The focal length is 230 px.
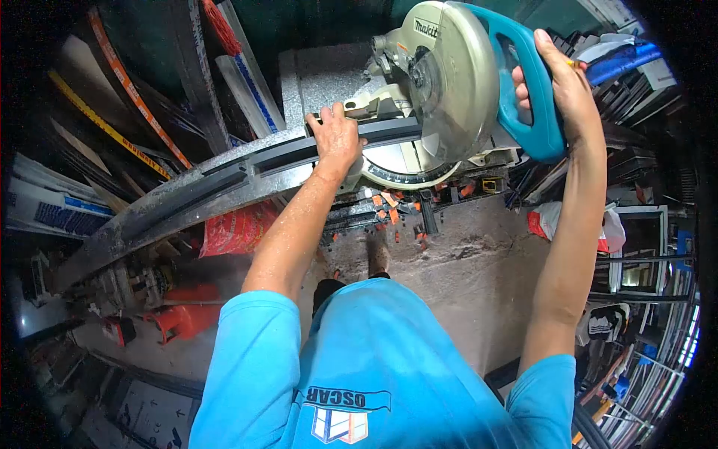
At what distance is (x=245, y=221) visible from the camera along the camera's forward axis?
835mm

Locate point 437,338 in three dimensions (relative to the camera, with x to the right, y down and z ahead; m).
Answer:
(0.124, 0.157, 0.324)

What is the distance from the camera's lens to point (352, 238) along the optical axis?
1.373 metres

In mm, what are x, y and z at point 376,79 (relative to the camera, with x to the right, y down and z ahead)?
(46, -406, 484)

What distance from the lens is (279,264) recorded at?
0.253 metres

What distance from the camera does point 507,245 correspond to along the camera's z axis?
136.8 cm

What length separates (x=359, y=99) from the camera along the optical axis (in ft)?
1.316

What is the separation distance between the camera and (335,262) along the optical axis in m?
1.393

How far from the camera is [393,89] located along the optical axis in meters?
0.469

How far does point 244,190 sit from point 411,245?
1.095 metres

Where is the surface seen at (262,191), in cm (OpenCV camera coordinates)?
(-22.0, -10.8, 48.4)

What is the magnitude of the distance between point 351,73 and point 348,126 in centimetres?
30.4

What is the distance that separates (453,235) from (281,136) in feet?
4.041

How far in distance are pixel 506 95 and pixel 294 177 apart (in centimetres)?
44.7

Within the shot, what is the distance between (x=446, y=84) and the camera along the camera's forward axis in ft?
0.754

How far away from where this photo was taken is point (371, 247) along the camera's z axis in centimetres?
134.8

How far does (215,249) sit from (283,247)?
71.4 cm
